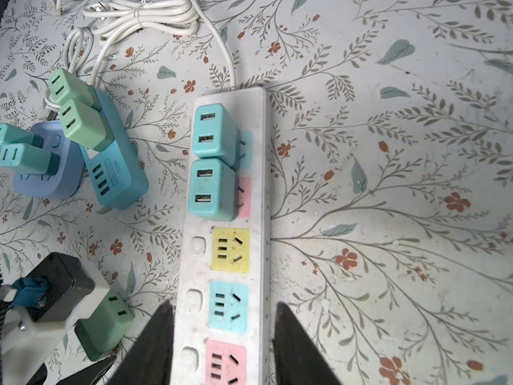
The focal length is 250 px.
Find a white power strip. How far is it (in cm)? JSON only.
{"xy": [220, 361], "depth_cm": 19.8}
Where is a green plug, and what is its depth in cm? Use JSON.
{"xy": [100, 332], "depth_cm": 24.8}
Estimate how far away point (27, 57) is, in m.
0.465
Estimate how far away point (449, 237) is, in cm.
18.9
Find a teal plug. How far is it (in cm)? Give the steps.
Location: (23, 157)
Endpoints: (25, 173), (33, 146)
Span in pixels = √((33 - 25)² + (173 - 146)²) = 28 px
True span ≈ 3.1 cm
Depth = focal length · true span / span in pixels = 250 · 3.1 / 28 = 27.7 cm
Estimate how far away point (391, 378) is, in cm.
18.2
